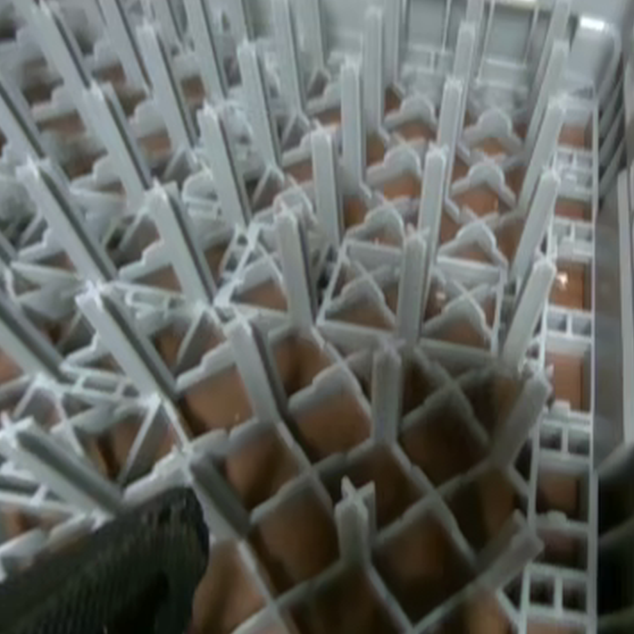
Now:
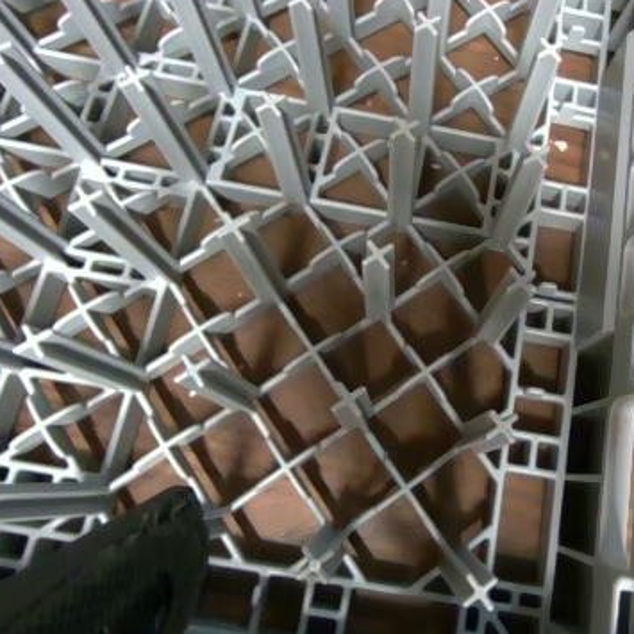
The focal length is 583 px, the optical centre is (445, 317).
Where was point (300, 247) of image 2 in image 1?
[302, 370]
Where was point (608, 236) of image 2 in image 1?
[619, 355]
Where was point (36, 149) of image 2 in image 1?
[50, 271]
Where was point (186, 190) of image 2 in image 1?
[192, 311]
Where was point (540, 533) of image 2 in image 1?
out of view
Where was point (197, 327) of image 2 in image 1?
[187, 444]
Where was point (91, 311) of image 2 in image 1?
[76, 427]
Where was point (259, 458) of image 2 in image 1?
[242, 602]
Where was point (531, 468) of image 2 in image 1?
[557, 610]
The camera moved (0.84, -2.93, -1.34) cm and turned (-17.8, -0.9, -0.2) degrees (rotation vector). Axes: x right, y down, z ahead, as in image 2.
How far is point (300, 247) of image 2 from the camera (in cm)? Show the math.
Same point in image 1: (302, 370)
Lens distortion: small
Without the rotation = (302, 370) rotated by (17.8, 0.9, 0.2) degrees = (309, 186)
Disparity in y = 186 − 247 = -61 px
Pixels from centre = 186 − 317 = -131 px
Depth = (focal length × move down − pixels from centre × move ahead) ÷ disparity = (583 × (-2.93) − (-131) × (-1.34)) ÷ (-61) = (-1708.19 − 175.54) ÷ (-61) = -1883.73 ÷ (-61) = 30.9 cm
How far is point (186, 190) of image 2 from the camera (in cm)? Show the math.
Same point in image 1: (192, 311)
Lens distortion: small
Without the rotation = (192, 311) rotated by (17.8, 0.9, 0.2) degrees = (190, 123)
Disparity in y = 123 − 190 = -67 px
Pixels from centre = 123 − 317 = -194 px
Depth = (focal length × move down − pixels from centre × move ahead) ÷ disparity = (583 × (-2.93) − (-194) × (-1.34)) ÷ (-67) = (-1708.19 − 259.96) ÷ (-67) = -1968.15 ÷ (-67) = 29.4 cm
